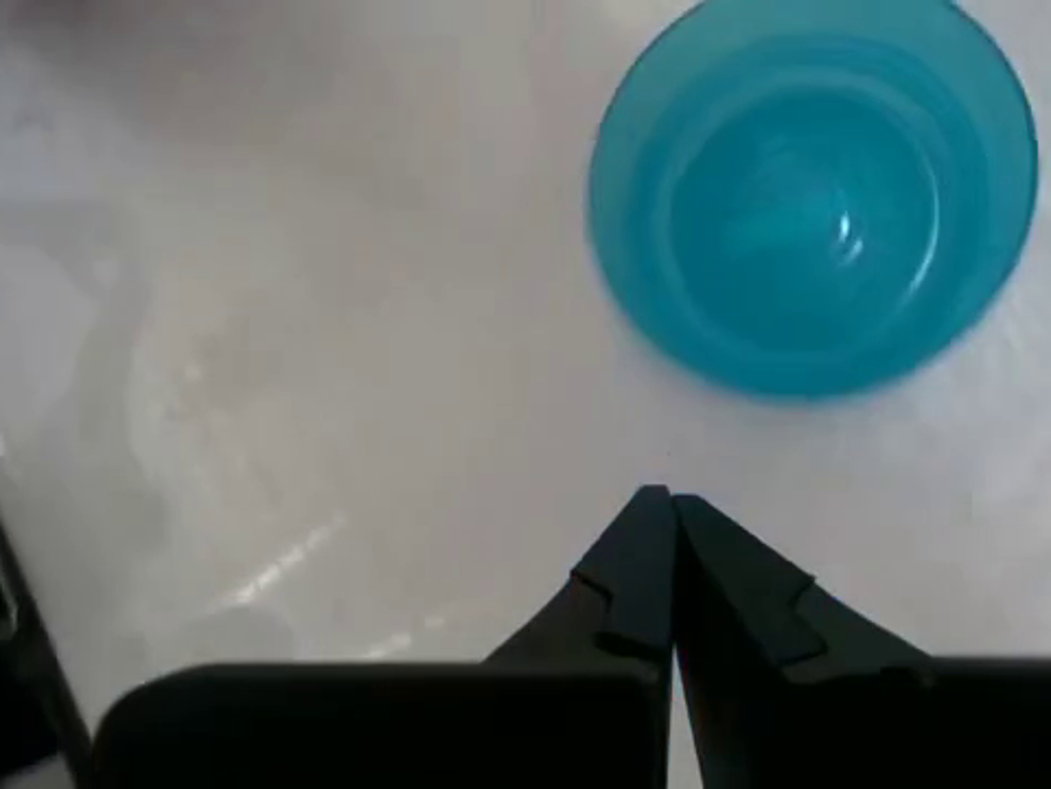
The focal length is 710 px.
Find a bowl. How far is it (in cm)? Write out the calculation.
Location: (813, 193)
Edge pixels: (587, 199), (1034, 199)
Size in the image = 1034 - 587 = 447 px
Physical size ~ 14.5 cm
Distance from the camera = focal length * physical size / size in the image = 710 * 14.5 / 447 = 23.0 cm
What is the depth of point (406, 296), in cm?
28.2
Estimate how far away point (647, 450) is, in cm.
25.2
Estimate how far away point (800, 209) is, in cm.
23.8
